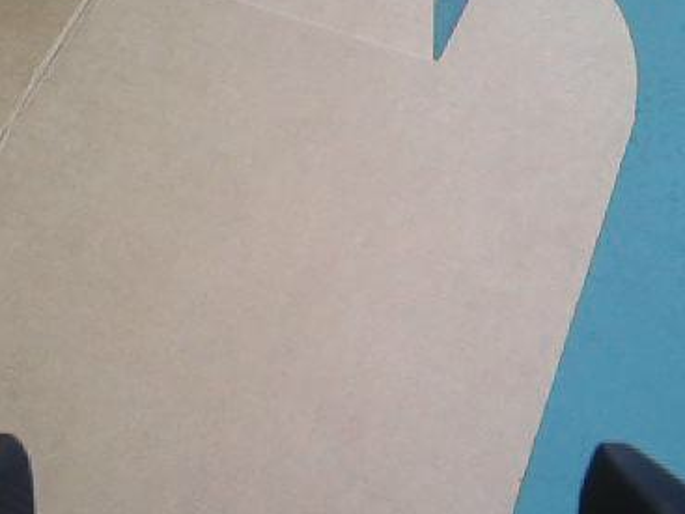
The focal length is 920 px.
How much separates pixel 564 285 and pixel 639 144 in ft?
0.286

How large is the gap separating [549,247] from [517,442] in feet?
0.305

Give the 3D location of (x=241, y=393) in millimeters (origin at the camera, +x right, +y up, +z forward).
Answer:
(-42, -57, 386)

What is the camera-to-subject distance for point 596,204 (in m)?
0.437

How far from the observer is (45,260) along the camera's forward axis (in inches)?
16.09

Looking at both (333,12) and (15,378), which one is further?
(333,12)

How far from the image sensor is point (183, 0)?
480mm

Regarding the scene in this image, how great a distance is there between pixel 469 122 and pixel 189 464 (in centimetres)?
21.1

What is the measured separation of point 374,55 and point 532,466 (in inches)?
8.53

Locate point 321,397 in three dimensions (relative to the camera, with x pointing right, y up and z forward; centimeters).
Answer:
(-0.9, -5.9, 38.7)

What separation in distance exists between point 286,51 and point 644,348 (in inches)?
8.78

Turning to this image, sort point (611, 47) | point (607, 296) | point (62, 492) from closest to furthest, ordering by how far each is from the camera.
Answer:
point (62, 492) → point (607, 296) → point (611, 47)

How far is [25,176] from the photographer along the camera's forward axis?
0.428m

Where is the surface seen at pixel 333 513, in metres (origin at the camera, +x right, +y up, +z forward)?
(-0.004, -0.102, 0.366)

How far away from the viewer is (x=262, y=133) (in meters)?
0.445

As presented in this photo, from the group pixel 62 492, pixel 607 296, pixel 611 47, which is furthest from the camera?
pixel 611 47

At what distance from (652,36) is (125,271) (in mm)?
291

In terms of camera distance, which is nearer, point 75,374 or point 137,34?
point 75,374

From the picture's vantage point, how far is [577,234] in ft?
1.408

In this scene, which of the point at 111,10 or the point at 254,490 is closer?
the point at 254,490

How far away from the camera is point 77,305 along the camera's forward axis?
0.400 m

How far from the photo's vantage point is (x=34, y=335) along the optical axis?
39.2 cm

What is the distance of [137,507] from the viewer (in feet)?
1.189
